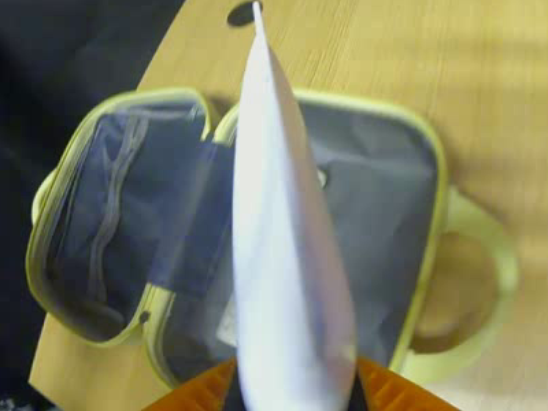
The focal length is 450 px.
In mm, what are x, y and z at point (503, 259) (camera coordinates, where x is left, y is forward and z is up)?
(-187, 323, -54)

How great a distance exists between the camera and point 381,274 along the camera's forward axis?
327mm

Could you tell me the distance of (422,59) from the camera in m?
0.412

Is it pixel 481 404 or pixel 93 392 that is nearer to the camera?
pixel 481 404

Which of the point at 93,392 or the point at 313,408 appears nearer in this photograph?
the point at 313,408

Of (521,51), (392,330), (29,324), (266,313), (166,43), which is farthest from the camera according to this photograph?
(29,324)

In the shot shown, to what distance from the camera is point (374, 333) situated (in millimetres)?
300

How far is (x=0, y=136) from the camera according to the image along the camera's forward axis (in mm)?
757

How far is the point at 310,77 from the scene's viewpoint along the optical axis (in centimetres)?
46.9

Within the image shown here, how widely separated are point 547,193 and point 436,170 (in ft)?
0.380

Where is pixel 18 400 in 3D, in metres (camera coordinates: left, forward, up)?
(0.485, 0.656, -0.434)

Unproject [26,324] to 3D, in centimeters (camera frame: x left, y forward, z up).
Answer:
(51.5, 78.5, -29.2)

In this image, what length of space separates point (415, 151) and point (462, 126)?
8.5cm

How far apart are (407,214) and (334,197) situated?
0.072m

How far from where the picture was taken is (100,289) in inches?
17.20

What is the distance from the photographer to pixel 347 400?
12.2 centimetres

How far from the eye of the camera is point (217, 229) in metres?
0.391

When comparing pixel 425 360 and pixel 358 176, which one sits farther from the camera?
pixel 358 176

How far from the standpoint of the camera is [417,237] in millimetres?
303

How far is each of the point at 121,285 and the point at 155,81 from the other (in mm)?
338

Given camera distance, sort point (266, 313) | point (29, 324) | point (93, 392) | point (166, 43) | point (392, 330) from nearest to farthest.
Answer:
1. point (266, 313)
2. point (392, 330)
3. point (93, 392)
4. point (166, 43)
5. point (29, 324)

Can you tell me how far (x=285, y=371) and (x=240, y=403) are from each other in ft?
0.086

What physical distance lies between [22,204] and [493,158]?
2.771 ft
